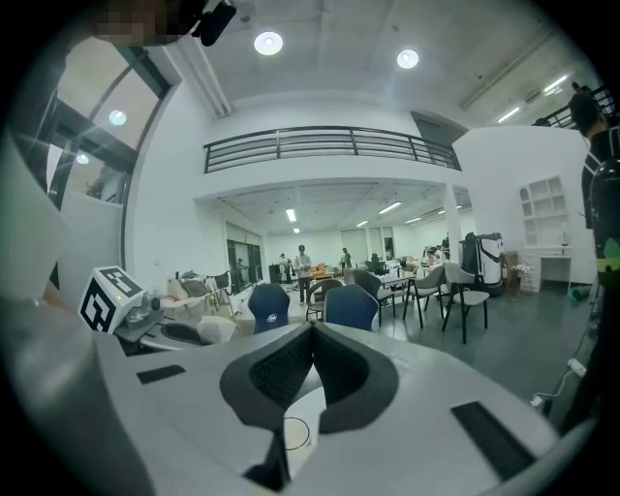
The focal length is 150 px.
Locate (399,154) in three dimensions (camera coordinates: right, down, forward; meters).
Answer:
(2.245, -2.392, 3.088)

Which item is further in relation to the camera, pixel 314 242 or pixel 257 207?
pixel 314 242

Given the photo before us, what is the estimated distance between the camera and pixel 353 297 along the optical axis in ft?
3.840

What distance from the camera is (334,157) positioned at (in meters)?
2.708

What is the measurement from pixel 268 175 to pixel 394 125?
4.024 meters

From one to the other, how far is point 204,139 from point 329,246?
580.9cm

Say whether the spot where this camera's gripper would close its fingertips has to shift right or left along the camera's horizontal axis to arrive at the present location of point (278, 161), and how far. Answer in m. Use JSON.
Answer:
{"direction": "left", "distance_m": 0.675}

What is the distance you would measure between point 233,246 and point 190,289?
10.643ft

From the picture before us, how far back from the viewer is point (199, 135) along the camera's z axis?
2493 mm

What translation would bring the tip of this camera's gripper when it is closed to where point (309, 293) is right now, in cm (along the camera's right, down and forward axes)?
(-4.4, 70.6, 224.0)

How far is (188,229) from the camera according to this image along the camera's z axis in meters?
2.425

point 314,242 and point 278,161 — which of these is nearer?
point 278,161

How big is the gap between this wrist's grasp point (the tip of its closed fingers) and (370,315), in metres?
1.267

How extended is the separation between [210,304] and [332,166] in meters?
3.587

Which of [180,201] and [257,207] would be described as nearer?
[180,201]

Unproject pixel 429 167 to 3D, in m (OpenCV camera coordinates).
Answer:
(2.989, -2.045, 2.876)

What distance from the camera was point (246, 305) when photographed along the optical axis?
359.2cm

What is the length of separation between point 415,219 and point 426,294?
5.926 metres

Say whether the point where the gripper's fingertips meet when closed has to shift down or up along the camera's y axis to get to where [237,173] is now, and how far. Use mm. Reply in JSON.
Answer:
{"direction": "up", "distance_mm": 1538}

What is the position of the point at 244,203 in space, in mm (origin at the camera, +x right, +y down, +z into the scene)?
(-2004, -1271, 3999)

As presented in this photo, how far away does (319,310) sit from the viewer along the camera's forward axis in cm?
186.8

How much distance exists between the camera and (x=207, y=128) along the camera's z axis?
2.759m

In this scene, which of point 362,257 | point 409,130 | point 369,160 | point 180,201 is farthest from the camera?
point 362,257

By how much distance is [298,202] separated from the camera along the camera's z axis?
4438 mm

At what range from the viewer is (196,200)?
262.1 centimetres

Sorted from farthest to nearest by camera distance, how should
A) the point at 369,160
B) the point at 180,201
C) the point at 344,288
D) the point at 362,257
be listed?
the point at 362,257, the point at 369,160, the point at 180,201, the point at 344,288

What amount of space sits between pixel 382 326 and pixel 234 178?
3.769m
